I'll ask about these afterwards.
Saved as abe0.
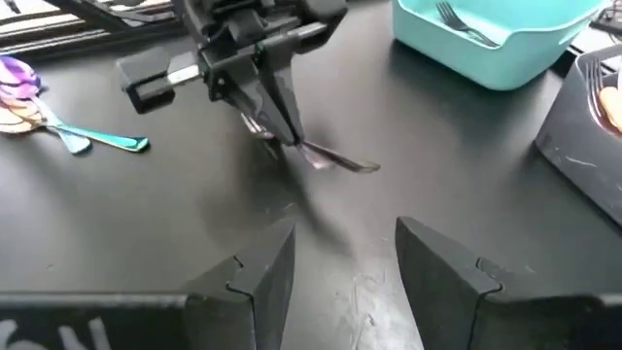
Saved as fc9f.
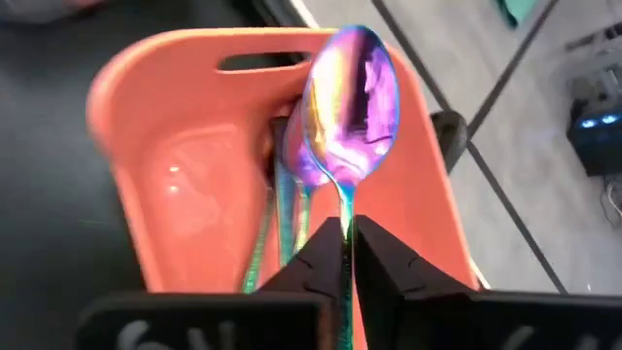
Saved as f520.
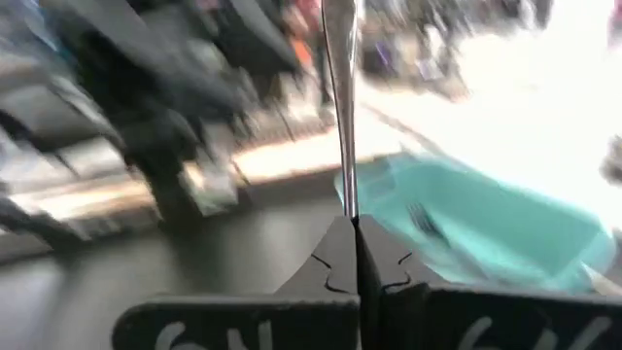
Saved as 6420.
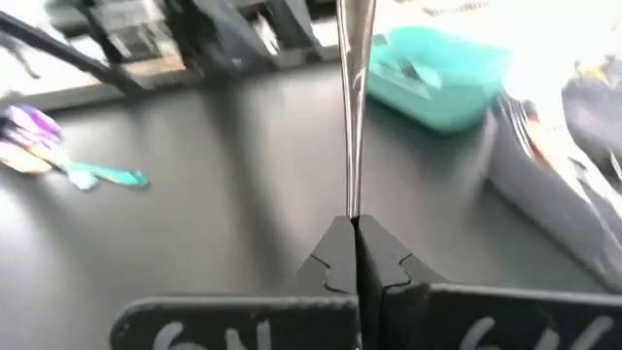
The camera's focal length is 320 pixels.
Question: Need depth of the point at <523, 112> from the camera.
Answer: 0.312m

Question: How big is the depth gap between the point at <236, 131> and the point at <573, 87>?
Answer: 0.106m

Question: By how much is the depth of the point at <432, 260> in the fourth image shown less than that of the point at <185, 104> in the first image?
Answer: 0.091m

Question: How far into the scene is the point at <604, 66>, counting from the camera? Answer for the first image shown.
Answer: 0.255m

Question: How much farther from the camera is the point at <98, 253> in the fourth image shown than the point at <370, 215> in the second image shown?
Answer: 0.082m

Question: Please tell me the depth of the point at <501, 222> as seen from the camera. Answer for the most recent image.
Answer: 0.297m

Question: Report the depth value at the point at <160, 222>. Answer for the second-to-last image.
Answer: 0.438m

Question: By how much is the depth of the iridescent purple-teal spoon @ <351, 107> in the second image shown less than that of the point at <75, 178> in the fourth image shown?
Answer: 0.273m

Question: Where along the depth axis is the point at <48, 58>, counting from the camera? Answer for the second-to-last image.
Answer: 0.150m

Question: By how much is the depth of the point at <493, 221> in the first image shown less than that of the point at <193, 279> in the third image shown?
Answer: 0.085m

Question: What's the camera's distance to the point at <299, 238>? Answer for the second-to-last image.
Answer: 0.386m

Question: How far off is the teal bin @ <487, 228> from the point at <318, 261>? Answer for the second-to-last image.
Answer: 0.327m

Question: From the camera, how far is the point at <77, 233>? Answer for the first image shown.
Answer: 0.260m

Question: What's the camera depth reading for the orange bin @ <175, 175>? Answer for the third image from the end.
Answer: 0.171m

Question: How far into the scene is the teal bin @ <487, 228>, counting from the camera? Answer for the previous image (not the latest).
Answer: 0.340m

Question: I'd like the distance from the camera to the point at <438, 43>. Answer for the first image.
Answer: 0.360m

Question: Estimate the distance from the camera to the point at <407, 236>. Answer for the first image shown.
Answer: 0.092m

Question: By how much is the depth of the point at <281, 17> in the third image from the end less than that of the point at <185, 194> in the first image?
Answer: 0.061m

